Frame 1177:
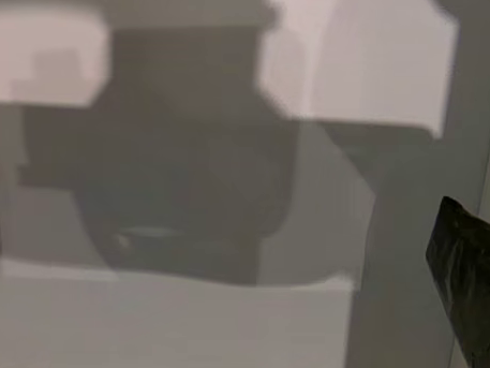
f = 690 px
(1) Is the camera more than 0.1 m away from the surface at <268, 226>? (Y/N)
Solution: Y
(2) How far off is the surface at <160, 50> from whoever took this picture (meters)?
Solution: About 0.167 m
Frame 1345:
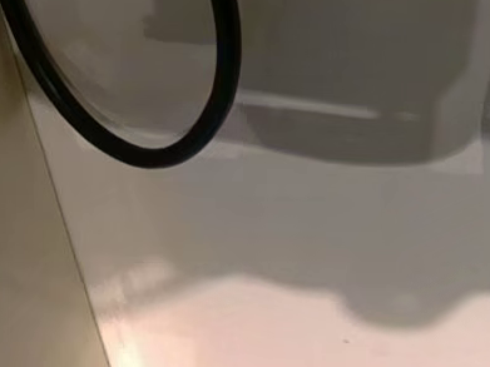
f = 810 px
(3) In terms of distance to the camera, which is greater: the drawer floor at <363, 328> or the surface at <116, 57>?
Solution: The drawer floor at <363, 328>
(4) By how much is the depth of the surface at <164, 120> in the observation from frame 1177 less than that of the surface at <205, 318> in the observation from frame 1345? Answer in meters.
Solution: 0.044 m
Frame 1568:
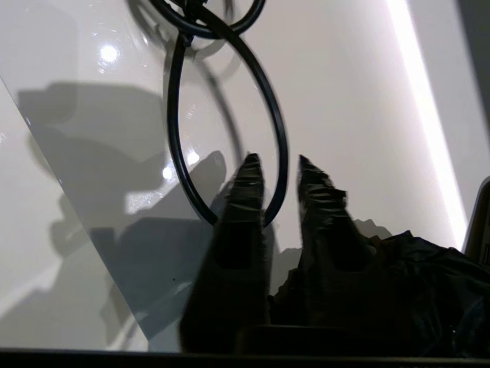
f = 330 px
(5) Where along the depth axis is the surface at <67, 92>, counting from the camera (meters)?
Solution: About 0.132 m
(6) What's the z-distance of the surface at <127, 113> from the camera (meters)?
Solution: About 0.142 m
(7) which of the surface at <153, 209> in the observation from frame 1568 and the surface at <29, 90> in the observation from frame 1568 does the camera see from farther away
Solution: The surface at <153, 209> in the observation from frame 1568
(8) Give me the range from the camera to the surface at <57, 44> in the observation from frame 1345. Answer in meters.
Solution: About 0.177 m
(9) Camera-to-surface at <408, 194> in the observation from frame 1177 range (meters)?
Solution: About 0.183 m
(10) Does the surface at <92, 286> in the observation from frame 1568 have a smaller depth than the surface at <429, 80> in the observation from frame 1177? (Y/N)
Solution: N
